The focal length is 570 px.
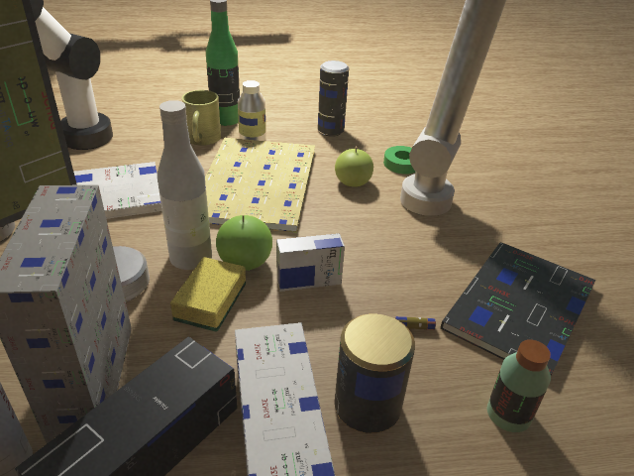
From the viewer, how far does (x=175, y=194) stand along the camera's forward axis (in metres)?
0.72

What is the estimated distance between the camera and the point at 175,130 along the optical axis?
683 mm

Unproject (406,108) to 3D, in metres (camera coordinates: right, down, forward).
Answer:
(0.193, -0.278, 1.234)

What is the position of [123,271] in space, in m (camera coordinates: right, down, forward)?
(-0.249, 0.043, 0.738)

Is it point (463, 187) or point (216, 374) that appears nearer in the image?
point (216, 374)

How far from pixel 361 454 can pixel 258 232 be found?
0.32m

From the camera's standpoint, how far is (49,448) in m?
0.50

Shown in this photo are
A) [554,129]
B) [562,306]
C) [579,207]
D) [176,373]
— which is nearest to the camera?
[176,373]

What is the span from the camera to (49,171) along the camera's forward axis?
0.75 m

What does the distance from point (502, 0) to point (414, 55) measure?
78.5 cm

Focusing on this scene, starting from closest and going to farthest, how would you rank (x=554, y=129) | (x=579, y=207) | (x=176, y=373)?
(x=176, y=373) → (x=579, y=207) → (x=554, y=129)

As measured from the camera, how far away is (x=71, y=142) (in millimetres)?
1030

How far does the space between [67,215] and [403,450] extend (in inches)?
15.95

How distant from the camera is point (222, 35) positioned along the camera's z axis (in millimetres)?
1042

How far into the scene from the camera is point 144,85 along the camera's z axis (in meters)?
1.27

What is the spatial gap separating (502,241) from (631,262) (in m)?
0.19

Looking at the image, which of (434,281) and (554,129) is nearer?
(434,281)

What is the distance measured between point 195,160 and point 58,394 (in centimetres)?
31.8

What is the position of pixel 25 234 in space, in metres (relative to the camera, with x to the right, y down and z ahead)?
(-0.259, -0.003, 0.510)

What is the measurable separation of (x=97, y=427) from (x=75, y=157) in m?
0.64

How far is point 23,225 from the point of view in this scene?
1.707 feet

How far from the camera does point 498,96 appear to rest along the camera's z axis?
130.3 cm
